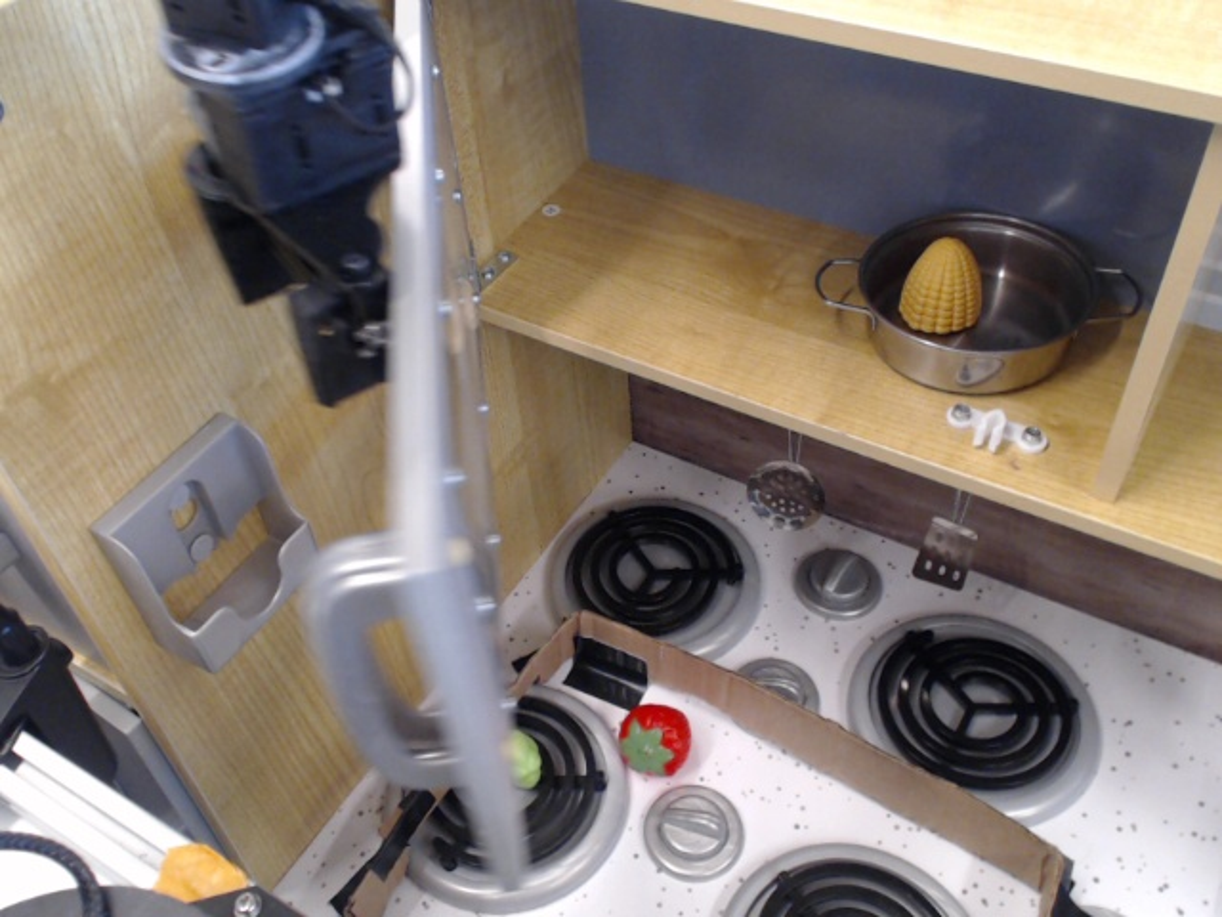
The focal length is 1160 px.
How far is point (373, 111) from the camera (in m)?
0.320
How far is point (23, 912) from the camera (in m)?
0.275
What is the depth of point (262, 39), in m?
0.283
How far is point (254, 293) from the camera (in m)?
0.392
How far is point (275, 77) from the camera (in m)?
0.288
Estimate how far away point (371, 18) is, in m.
0.307
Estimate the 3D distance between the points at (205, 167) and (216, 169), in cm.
0.3
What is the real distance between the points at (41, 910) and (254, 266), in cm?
20.3
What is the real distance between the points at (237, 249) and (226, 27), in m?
0.104
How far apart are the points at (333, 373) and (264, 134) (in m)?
0.072
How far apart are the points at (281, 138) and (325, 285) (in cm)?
4.0
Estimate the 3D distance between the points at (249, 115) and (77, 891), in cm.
19.5
